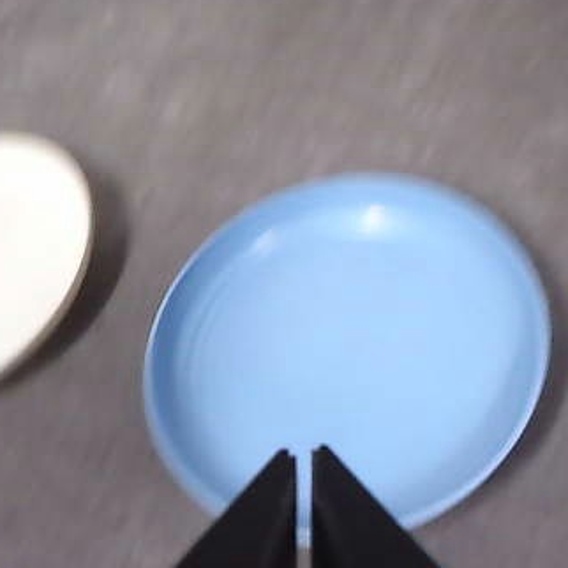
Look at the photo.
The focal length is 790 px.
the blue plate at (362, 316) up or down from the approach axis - Down.
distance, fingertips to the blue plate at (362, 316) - 294 mm.
